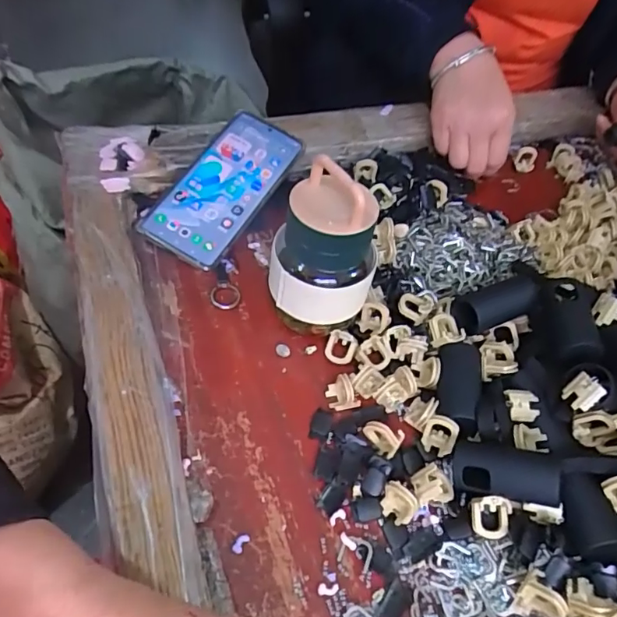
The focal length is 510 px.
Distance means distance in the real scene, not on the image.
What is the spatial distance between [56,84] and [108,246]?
550mm

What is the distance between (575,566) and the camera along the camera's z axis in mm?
297

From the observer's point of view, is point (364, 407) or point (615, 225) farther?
point (615, 225)

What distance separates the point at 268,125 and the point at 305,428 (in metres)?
0.296

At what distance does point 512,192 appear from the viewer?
21.33 inches

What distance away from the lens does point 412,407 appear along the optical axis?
36.6 cm

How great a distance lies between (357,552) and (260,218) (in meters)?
0.283

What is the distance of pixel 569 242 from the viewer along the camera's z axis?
473 mm

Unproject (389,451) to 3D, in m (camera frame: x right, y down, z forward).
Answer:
(0.055, 0.097, 0.344)

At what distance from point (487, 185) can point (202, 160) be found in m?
0.300

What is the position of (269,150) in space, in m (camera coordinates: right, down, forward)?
(-0.036, -0.148, 0.476)

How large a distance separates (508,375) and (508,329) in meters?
0.045

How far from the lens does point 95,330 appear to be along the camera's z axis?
36.8 cm

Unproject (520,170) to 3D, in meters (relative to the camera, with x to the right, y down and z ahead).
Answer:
(0.235, -0.154, 0.566)

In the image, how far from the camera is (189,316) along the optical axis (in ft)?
1.320

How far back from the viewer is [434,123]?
500 millimetres

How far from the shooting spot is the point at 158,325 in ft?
1.289

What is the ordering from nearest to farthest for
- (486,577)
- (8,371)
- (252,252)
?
(486,577), (252,252), (8,371)

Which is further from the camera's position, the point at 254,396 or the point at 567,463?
the point at 254,396

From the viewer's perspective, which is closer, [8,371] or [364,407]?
[364,407]

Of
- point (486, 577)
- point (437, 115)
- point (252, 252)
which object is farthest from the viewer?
point (437, 115)

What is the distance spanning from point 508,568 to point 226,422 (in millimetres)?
197

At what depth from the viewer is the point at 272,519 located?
31.4 centimetres
